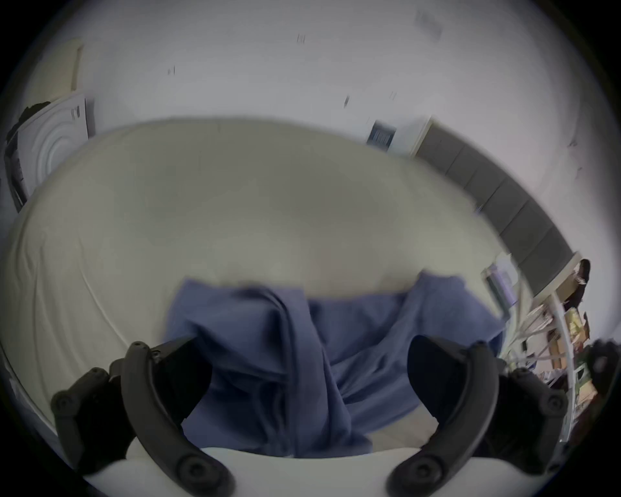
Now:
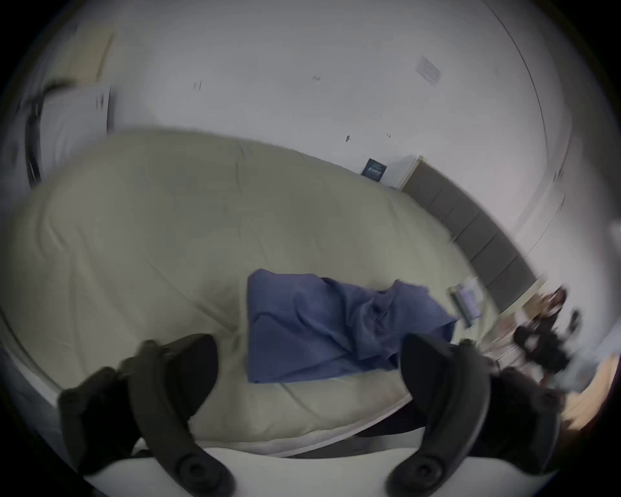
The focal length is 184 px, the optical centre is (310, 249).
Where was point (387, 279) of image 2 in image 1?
[410, 272]
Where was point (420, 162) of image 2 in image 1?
[433, 123]
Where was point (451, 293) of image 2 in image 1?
[486, 277]
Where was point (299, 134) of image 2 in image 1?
[290, 106]
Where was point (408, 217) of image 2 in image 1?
[426, 184]
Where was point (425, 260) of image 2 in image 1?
[453, 237]
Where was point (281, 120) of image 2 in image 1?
[266, 94]
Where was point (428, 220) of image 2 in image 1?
[449, 187]
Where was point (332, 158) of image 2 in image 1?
[331, 127]
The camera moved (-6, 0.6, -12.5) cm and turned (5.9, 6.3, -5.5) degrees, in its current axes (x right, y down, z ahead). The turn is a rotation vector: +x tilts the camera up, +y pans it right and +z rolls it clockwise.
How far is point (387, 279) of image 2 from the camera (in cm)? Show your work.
Same point in image 1: (410, 272)
Lens distortion: too large to triangulate
Depth by eye ≈ 41.1 cm
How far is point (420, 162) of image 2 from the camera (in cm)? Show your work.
Same point in image 1: (433, 123)
Lens distortion: too large to triangulate
Depth by eye ≈ 114.3 cm
